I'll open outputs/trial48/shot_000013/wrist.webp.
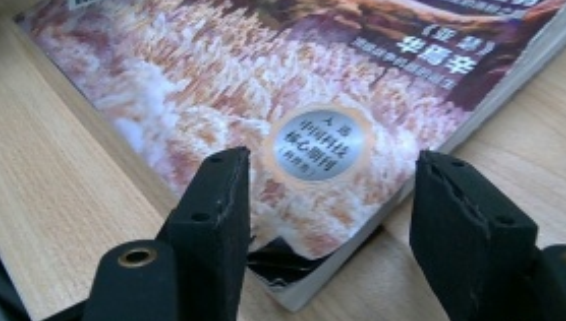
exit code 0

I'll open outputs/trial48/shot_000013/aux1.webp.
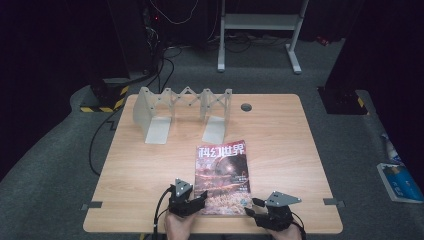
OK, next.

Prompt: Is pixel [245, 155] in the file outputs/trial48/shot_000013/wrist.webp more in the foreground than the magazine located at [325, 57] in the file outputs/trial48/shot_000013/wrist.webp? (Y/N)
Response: Y.

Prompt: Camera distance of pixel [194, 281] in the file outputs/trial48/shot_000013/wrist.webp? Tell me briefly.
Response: 7.1 cm, roughly.

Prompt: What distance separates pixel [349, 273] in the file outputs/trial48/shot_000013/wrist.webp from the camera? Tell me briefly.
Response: That's 11.2 cm.

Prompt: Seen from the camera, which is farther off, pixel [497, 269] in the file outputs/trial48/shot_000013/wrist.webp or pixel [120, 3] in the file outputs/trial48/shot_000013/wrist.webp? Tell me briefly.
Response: It's pixel [120, 3] in the file outputs/trial48/shot_000013/wrist.webp.

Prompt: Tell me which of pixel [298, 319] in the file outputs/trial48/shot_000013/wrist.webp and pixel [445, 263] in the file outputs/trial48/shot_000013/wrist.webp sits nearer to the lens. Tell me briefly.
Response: I'd say pixel [445, 263] in the file outputs/trial48/shot_000013/wrist.webp.

